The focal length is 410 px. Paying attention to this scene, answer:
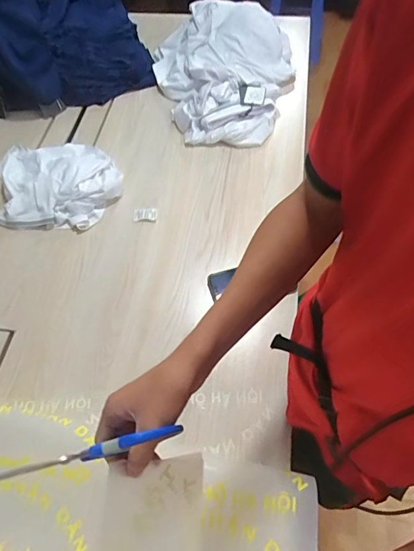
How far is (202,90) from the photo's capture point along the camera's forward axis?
41.44 inches

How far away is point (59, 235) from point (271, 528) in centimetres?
68.6

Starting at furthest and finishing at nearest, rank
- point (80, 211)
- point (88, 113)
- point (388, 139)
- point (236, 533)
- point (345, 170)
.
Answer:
point (88, 113)
point (80, 211)
point (236, 533)
point (345, 170)
point (388, 139)

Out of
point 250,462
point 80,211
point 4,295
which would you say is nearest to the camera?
point 250,462

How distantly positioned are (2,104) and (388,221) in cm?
116.5

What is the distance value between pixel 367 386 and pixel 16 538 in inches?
20.60

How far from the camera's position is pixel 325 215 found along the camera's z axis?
453 millimetres

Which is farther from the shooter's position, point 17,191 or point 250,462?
point 17,191

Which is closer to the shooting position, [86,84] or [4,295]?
[4,295]

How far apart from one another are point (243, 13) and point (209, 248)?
71.5 cm

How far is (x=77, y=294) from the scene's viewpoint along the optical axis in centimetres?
83.2

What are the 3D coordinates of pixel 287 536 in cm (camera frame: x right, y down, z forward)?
(10.6, 34.5, 54.4)

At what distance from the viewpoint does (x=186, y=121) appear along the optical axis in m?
1.035

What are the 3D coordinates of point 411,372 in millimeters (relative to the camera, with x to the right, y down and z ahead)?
(159, 76, 321)

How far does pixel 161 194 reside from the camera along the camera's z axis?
94.1cm

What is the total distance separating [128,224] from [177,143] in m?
0.266

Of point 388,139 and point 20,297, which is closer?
point 388,139

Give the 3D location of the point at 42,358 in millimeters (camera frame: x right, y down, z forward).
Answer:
(-301, 153, 744)

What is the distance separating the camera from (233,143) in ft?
3.285

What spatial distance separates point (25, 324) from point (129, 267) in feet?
0.762

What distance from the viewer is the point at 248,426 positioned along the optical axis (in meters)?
0.663

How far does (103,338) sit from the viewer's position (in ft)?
2.570

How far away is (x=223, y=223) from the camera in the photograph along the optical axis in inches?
36.13
